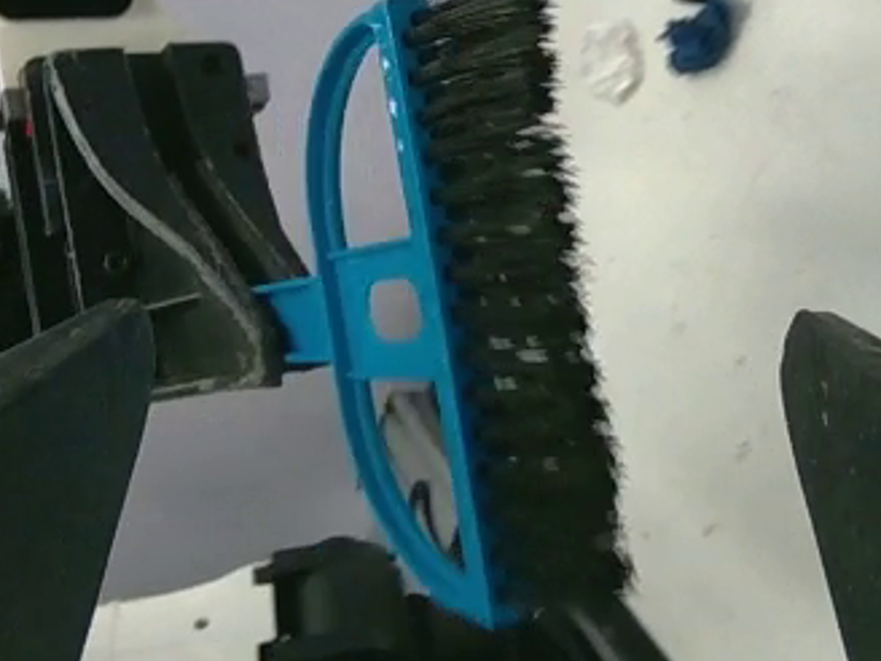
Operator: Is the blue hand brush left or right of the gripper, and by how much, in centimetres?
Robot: 0.2 right
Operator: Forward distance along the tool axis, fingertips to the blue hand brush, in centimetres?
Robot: 2.4
